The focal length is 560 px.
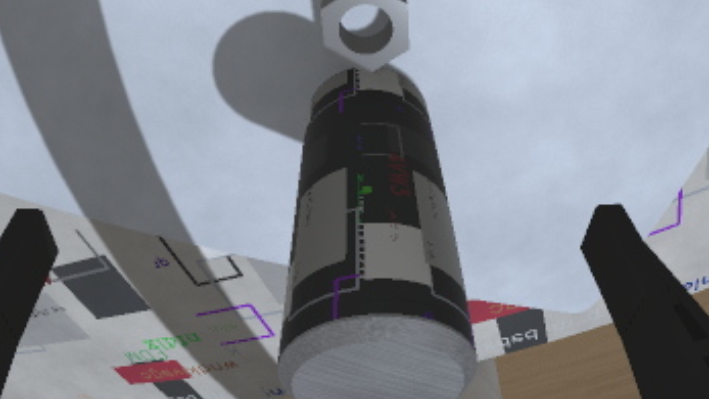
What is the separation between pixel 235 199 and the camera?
0.899 ft

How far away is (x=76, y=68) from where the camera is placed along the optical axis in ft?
0.736

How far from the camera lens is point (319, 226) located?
15.8 cm

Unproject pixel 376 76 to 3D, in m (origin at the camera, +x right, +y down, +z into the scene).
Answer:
(0.009, -0.048, 0.216)

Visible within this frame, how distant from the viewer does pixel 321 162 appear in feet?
0.598

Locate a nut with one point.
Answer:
[364, 46]

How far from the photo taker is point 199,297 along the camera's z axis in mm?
328

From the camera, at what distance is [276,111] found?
0.791 ft

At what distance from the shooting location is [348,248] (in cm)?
14.5

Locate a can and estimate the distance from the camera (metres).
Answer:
[372,262], 0.140 metres

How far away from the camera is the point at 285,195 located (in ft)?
0.893

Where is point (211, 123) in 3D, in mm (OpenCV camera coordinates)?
(-65, -34, 245)
